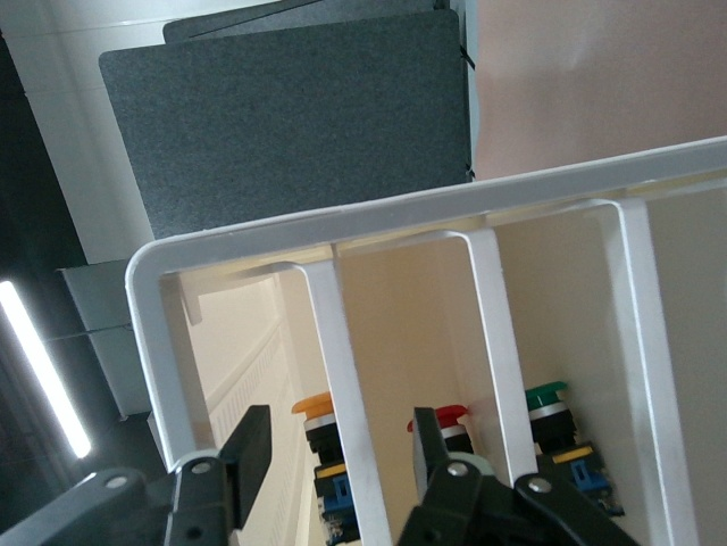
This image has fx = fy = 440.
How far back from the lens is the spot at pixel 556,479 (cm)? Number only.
10.8
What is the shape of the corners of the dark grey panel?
Rounded corners
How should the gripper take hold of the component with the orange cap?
It should grasp the component gently by its body, keeping the fingers clear of the compartment walls.
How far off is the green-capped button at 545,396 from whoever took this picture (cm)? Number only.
27.0
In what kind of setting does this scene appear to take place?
The scene appears to be indoors, in a room lit by a bright tube-like lamp.
